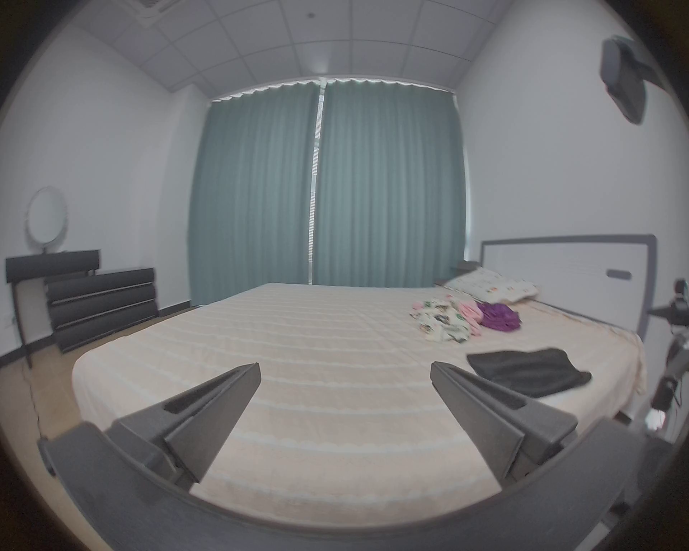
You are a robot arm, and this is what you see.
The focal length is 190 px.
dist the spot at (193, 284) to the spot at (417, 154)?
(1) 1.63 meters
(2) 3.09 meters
2
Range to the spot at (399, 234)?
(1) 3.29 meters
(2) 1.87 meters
2
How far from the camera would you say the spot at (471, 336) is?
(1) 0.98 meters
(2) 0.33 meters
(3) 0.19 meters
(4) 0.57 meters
4
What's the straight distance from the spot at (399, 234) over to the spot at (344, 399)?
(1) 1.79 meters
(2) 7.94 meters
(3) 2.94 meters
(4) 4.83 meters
1
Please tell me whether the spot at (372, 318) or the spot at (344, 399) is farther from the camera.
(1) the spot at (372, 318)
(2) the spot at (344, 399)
1
